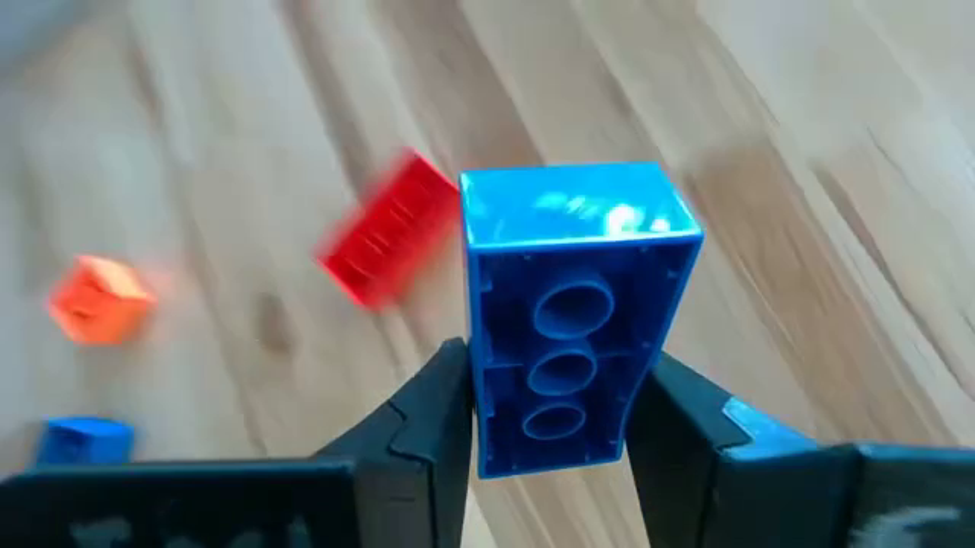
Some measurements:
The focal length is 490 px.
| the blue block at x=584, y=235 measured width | 3.0 centimetres |
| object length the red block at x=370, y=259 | 6.3 centimetres |
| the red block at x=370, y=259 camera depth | 20.8 centimetres |
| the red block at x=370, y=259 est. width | 3.4 centimetres |
